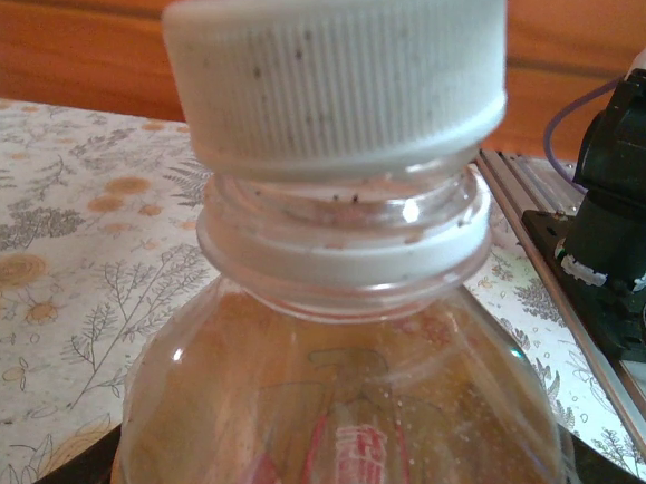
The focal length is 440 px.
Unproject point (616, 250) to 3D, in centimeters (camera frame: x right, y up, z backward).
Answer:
(21.9, -0.6, -31.8)

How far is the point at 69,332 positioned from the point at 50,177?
22.7 cm

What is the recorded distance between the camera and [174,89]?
61.1 cm

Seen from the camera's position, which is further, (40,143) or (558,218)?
(40,143)

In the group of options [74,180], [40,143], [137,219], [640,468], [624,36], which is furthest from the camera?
[624,36]

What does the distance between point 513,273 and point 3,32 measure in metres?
0.720

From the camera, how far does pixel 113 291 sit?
285 millimetres

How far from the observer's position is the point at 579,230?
13.27 inches

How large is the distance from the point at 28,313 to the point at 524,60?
60.7 centimetres

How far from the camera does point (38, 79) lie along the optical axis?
24.84 inches

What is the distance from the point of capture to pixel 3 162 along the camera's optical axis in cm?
42.9

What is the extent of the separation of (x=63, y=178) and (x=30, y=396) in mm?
263

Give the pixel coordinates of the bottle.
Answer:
(340, 427)

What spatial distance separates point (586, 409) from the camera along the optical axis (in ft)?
0.796

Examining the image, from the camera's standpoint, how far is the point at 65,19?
58.6 cm

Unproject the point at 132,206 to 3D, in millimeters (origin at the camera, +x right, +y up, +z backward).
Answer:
(-167, 31, -382)

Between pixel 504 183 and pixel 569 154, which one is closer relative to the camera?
pixel 504 183

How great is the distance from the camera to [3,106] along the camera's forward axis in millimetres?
567

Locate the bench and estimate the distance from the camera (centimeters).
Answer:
(60,238), 33.1 centimeters
